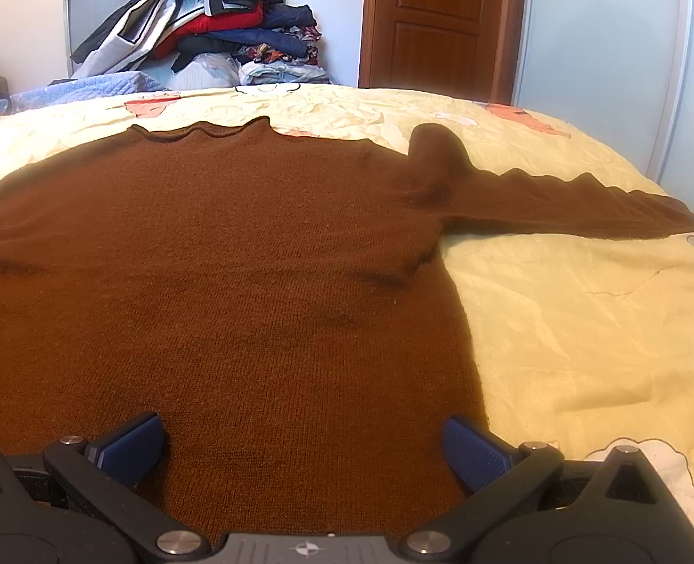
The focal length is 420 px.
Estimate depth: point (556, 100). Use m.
1.136 m

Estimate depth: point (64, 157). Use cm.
34.0 cm

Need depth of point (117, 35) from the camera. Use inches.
55.6 in

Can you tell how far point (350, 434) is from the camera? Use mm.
141 mm

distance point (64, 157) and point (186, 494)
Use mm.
374 mm

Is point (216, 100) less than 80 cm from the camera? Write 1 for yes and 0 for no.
1

